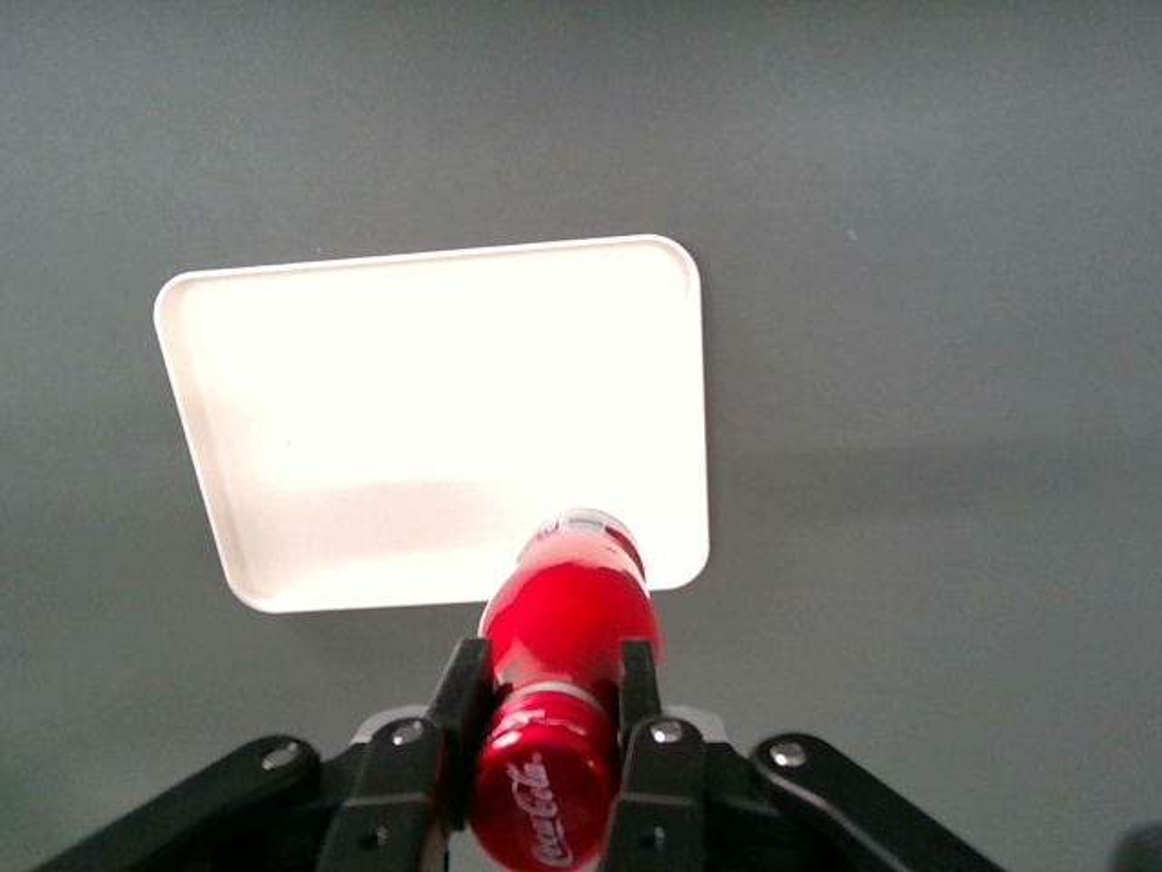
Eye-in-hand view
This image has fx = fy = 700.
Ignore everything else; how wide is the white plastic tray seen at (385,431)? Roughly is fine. Looks like 272 mm.
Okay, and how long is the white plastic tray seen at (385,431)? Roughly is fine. I'd say 386 mm.
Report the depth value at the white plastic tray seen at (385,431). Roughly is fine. 522 mm, roughly.
